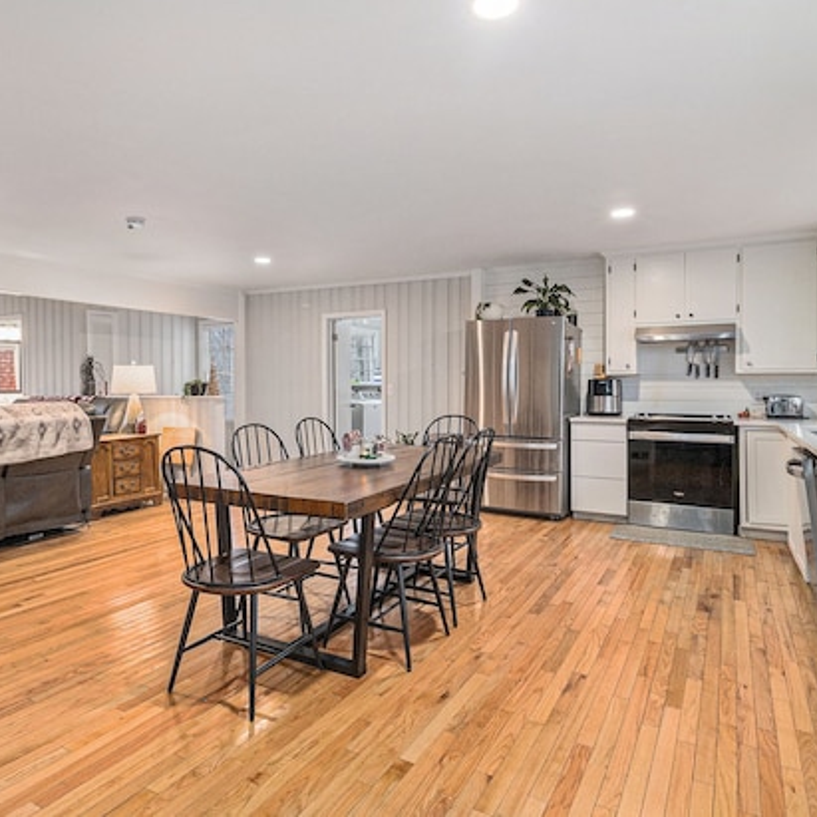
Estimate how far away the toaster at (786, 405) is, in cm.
511.3
